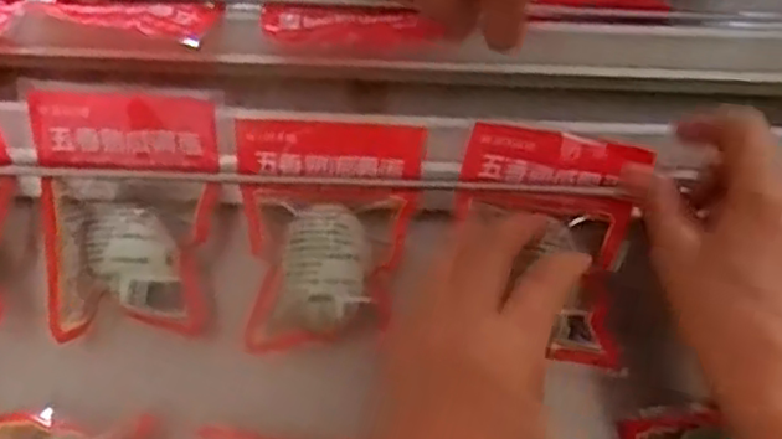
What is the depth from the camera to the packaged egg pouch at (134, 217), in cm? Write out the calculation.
Edges: (65, 91), (65, 342)
True size across the line of sight ≈ 12.2 cm
Size in the image = 342 - 91 = 251 px
Focal length ≈ 810 px
Distance from the camera = focal length * true size / size in the image = 810 * 12.2 / 251 = 39.4 cm
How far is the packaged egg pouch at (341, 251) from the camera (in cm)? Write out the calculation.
Edges: (326, 120), (326, 339)
True size across the line of sight ≈ 10.4 cm
Size in the image = 339 - 120 = 219 px
Distance from the camera = focal length * true size / size in the image = 810 * 10.4 / 219 = 38.5 cm
